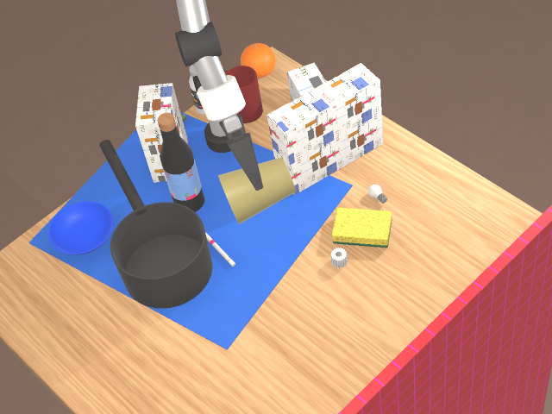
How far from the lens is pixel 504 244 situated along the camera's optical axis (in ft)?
5.97

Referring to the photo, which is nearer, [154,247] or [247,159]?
[247,159]

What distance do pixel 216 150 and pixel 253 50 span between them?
24.0 cm

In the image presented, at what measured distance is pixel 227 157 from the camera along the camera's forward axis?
2024 mm

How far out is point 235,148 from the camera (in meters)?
1.61

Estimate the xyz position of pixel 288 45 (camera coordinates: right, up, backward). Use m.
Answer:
(0.040, 0.521, -3.280)

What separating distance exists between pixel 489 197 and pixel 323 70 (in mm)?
1386

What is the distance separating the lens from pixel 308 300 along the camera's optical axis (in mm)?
1791

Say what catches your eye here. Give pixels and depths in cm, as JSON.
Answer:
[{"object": "sponge", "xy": [361, 227], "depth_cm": 184.5}, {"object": "bulb", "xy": [377, 193], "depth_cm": 189.8}]

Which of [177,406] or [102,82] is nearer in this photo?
[177,406]

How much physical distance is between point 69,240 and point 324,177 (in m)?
0.50

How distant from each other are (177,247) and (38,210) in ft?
3.89

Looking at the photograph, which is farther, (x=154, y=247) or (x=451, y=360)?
(x=154, y=247)

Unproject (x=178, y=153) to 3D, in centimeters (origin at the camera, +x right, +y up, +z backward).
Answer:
(-17.4, 9.5, -182.7)

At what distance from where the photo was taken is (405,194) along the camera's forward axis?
75.41 inches

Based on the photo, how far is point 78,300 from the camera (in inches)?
72.74

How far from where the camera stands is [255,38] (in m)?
3.32

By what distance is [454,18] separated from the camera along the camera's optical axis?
10.729ft
